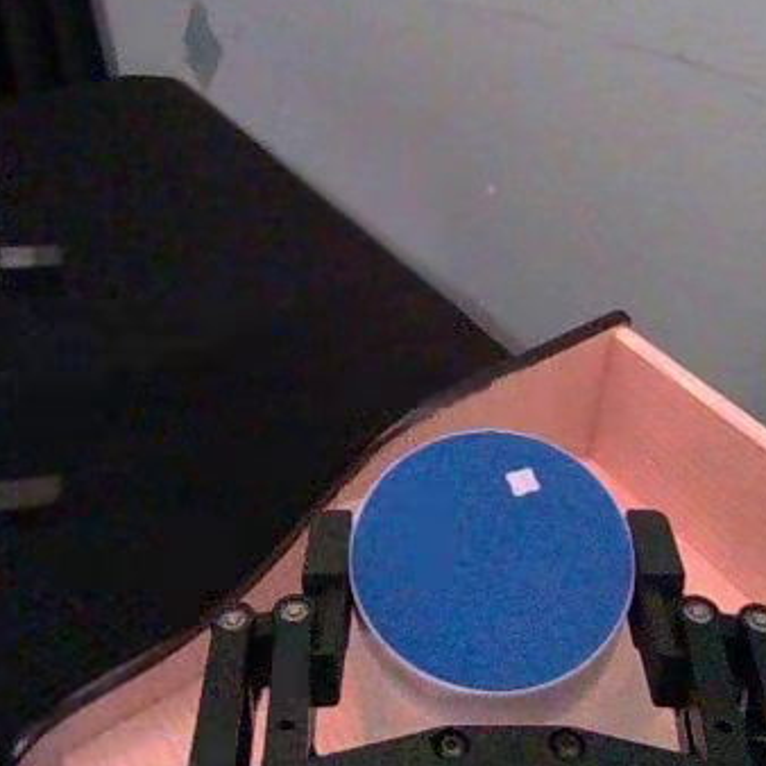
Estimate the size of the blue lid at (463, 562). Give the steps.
Actual span ~ 4.6 cm
Endpoints: (352, 562), (633, 562)
Span in the image = 633 - 352 = 281 px
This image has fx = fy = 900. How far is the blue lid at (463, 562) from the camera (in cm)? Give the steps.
Depth = focal length * actual span / span in the image = 900 * 4.6 / 281 = 14.7 cm
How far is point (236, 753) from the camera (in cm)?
11.4
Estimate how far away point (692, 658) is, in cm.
13.1
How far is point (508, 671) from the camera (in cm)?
13.4
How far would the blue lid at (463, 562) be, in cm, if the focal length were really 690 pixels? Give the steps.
Depth = focal length * actual span / span in the image = 690 * 4.6 / 281 = 11.3 cm
